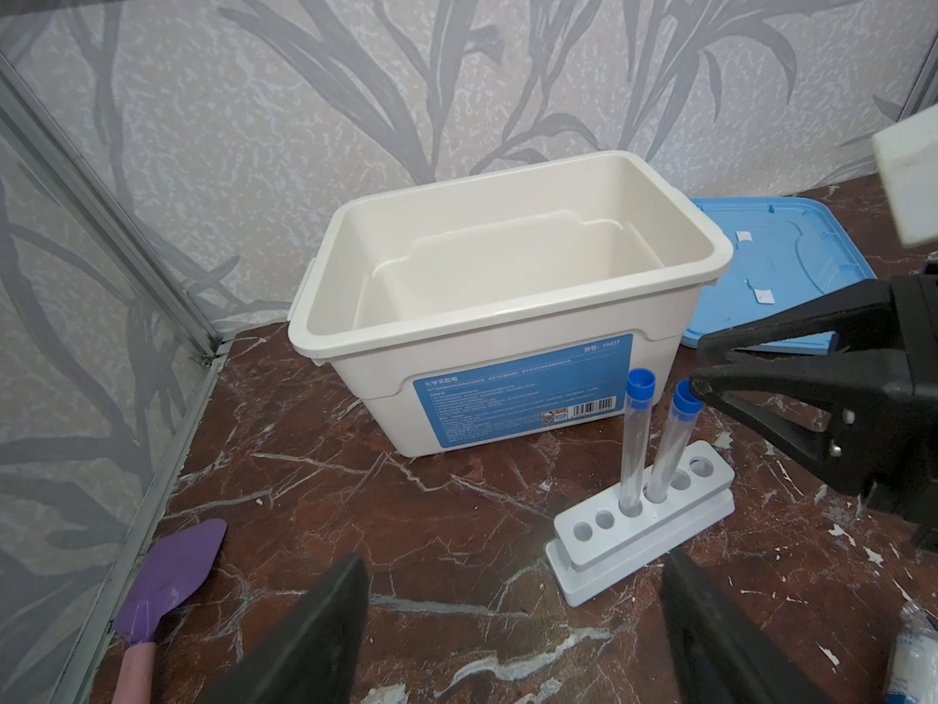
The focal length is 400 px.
sensor-to-blue-capped test tube seen at (x=642, y=379) distance (meters): 0.226
the blue-capped test tube seen at (x=642, y=379) sideways distance from gripper (meters; use signs: + is right): 0.076
the white bin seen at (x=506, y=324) distance along gripper axis (meters): 0.201
